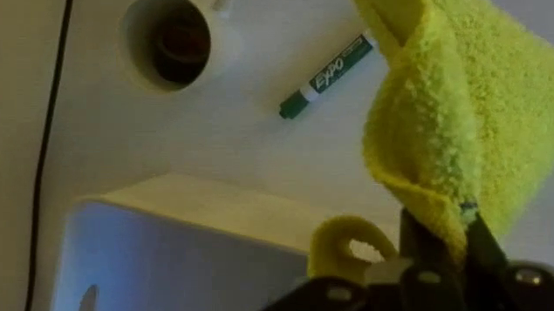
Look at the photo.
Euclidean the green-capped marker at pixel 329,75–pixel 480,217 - 42 cm
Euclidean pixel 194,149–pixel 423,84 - 51 cm
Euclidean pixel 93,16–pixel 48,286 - 29 cm
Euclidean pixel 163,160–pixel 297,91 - 16 cm
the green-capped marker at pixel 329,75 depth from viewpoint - 57 cm
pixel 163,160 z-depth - 64 cm
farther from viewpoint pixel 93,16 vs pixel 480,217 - pixel 93,16
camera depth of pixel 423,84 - 14 cm
